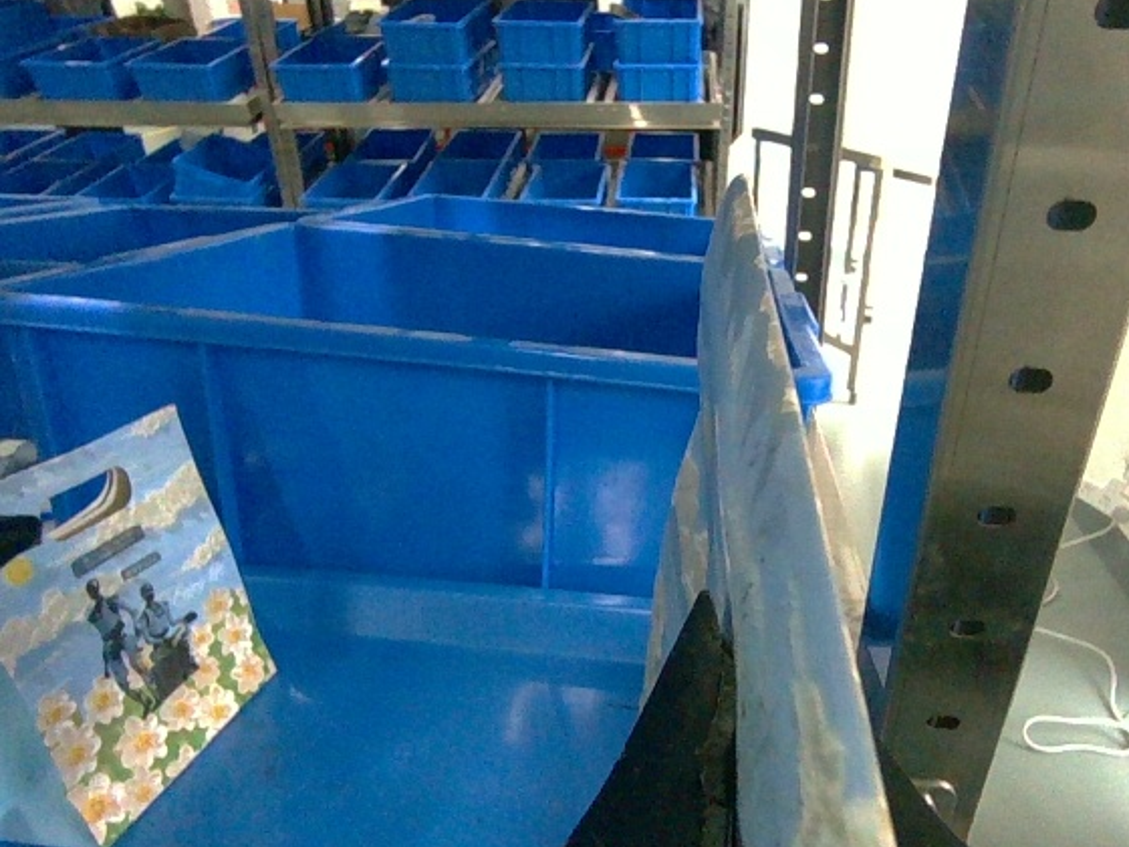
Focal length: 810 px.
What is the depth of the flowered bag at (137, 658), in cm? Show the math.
True size ~ 16.9 cm
Endpoints: (137, 422), (137, 817)
Size in pixels = 817 - 422 = 395 px
Depth = focal length * true size / size in pixels = 810 * 16.9 / 395 = 34.7 cm
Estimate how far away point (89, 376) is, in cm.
44.1
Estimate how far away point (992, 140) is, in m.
0.218
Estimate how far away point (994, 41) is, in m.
0.215
